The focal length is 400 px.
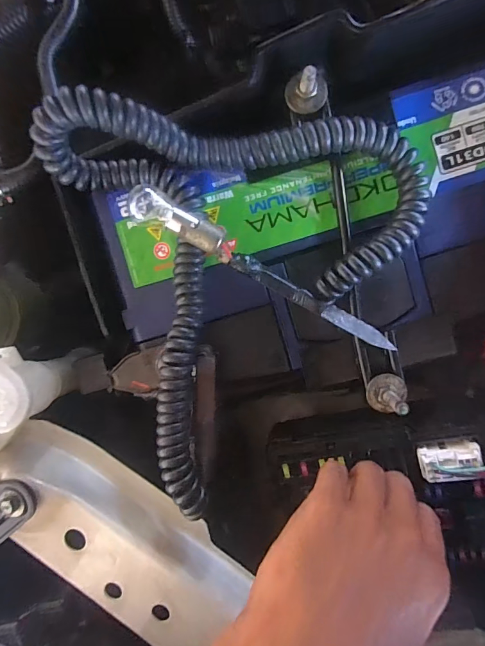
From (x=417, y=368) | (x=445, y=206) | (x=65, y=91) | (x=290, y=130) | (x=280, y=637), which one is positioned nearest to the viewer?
(x=280, y=637)

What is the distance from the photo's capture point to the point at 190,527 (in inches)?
10.99

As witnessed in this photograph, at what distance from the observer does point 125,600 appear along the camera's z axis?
26.1cm

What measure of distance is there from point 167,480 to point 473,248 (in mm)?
249

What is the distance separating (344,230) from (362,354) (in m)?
0.08

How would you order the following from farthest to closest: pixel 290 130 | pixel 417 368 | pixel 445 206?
1. pixel 417 368
2. pixel 445 206
3. pixel 290 130

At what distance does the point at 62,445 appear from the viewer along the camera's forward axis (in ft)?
0.94

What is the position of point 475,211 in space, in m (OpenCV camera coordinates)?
(0.153, -0.074, 0.260)

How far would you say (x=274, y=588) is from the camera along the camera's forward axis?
0.17 m

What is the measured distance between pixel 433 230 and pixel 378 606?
21.5cm

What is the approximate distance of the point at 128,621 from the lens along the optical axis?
0.26 metres

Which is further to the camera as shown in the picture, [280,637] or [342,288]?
[342,288]

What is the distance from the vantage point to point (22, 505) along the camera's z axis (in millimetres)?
252

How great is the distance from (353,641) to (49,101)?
29.1cm

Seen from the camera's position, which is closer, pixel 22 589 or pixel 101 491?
pixel 101 491

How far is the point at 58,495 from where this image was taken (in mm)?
259

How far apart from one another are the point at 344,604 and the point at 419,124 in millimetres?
272

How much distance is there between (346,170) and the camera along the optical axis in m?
0.26

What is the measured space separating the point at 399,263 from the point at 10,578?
464 millimetres

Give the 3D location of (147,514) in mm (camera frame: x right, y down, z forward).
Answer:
(-66, 133, 275)

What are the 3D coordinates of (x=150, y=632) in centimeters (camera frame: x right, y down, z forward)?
(-6.0, 20.1, 25.7)

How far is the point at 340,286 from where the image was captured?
0.803 ft

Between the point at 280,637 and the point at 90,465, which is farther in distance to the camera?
the point at 90,465
